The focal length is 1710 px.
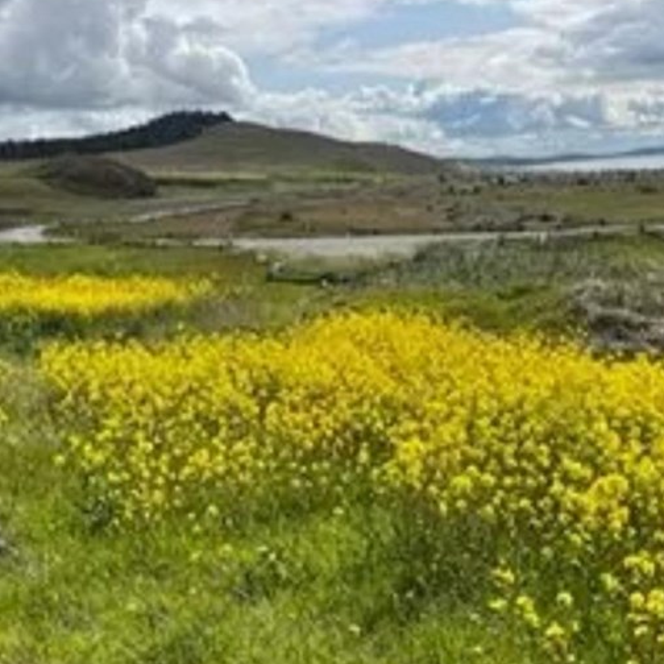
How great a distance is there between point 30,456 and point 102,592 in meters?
5.55

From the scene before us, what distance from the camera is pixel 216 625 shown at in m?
10.2

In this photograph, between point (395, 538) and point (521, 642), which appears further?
point (395, 538)

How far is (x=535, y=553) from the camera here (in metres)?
10.2

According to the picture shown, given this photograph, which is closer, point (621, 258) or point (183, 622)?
point (183, 622)

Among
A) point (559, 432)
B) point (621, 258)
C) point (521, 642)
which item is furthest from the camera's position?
point (621, 258)

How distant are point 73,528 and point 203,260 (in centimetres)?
4290

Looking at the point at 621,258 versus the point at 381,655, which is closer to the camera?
the point at 381,655

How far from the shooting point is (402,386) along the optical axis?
17.1 meters

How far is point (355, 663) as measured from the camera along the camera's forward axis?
9.11m

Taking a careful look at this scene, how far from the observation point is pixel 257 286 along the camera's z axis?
44.0m

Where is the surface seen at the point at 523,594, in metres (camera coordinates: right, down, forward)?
(1.07, 1.46, 9.51)

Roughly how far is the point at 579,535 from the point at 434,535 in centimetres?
121

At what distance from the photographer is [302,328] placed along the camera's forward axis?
26.1 m

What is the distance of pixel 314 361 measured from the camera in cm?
1896

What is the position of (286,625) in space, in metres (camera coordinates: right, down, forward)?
(-0.27, 1.71, 10.00)

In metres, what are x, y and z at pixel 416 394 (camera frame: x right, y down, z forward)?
(0.82, 0.61, 16.59)

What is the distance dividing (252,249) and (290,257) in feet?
19.7

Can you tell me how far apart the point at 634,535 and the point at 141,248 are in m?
56.5

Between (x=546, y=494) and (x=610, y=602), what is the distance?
2392mm

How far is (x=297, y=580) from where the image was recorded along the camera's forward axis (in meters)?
11.2

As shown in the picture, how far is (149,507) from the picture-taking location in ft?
43.2

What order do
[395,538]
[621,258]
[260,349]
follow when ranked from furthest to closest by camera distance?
[621,258], [260,349], [395,538]
